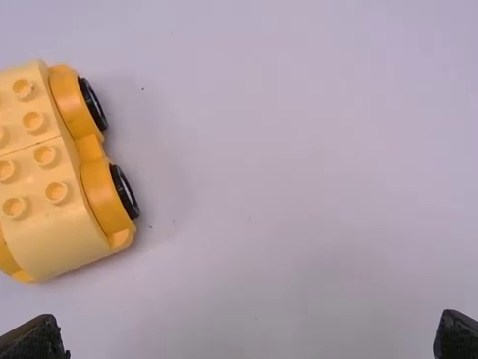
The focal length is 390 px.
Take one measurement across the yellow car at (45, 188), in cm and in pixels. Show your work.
True size ~ 8.8 cm
Opposite edges: (3, 71), (75, 268)
Size in pixels = sqrt((75 - 3)**2 + (268 - 71)**2) = 210 px
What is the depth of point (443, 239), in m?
0.19
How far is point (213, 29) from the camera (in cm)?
21.7
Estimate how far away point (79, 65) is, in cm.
20.5
